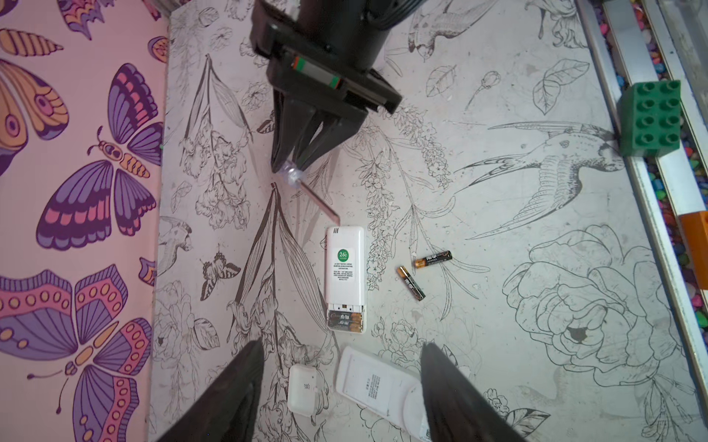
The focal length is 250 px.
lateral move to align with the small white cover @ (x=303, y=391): left: 1.9in
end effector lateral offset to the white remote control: right: 0.4in
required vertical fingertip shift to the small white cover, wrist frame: down: 10.4in
